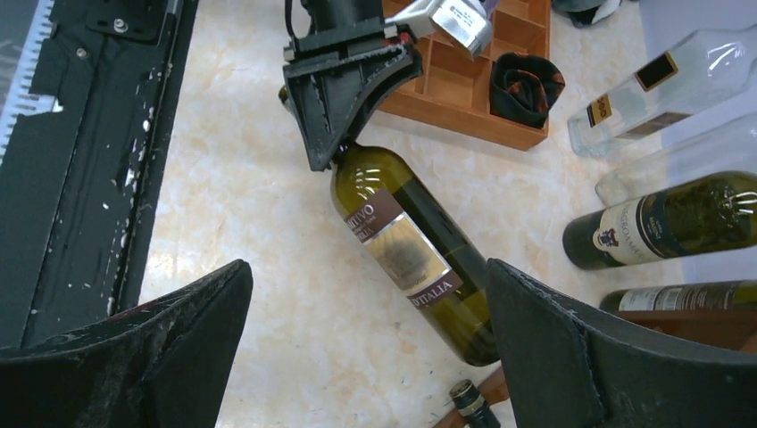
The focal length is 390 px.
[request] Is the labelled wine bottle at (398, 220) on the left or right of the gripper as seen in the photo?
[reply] Right, as far as I can tell.
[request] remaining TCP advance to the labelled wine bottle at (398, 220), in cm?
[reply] Still 11.5 cm.
